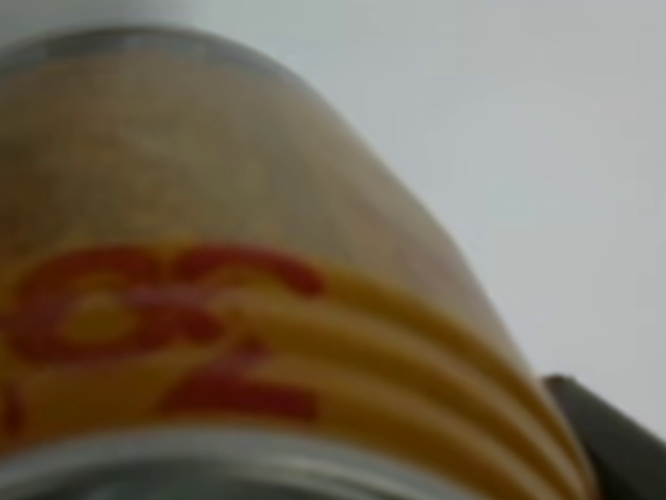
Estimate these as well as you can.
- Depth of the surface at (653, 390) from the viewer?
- 22 cm
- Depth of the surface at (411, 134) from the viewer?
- 20 cm
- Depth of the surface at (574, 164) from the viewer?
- 20 cm
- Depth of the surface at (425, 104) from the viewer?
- 20 cm
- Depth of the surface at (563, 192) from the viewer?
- 20 cm
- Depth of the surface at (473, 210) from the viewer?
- 20 cm
